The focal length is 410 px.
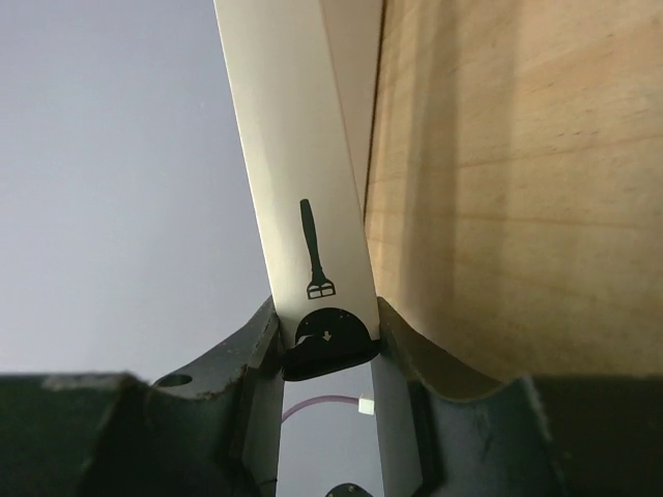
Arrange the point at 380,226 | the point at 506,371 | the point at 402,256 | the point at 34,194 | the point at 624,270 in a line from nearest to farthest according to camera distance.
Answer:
1. the point at 624,270
2. the point at 506,371
3. the point at 402,256
4. the point at 380,226
5. the point at 34,194

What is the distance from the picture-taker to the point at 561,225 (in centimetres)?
8.5

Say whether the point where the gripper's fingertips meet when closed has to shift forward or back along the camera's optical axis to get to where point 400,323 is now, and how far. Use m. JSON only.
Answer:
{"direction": "back", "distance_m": 0.037}

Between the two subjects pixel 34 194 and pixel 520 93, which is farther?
pixel 34 194

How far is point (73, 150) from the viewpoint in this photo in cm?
62.3

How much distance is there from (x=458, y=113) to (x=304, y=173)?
55 millimetres

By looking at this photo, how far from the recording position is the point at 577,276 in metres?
0.080

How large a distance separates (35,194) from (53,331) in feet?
0.717

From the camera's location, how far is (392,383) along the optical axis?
0.339 feet

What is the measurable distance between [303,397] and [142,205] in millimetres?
427

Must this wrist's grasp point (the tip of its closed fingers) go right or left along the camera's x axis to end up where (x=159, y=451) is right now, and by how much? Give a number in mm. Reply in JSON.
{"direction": "left", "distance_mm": 20}

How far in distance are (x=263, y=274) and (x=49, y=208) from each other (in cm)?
34.7

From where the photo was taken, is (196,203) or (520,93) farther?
(196,203)

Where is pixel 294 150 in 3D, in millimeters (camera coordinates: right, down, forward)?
(-12, -30, 120)

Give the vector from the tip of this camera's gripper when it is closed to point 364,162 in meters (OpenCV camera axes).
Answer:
(0.017, -0.068, 0.067)

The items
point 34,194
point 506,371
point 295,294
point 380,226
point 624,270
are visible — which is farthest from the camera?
point 34,194

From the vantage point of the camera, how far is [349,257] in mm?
122

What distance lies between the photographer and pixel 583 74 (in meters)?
0.082

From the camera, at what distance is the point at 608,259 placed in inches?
2.91

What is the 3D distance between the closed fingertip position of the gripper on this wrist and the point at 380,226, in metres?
0.064

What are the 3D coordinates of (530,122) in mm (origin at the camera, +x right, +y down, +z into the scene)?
(47, -31, 97)

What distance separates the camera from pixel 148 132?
642 millimetres

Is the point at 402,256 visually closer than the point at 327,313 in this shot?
No

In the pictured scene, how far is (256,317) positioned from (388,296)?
0.080m

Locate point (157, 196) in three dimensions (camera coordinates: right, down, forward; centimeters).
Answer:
(-28.8, -9.2, 65.4)

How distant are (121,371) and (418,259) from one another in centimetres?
67.2

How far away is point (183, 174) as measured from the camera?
0.659m
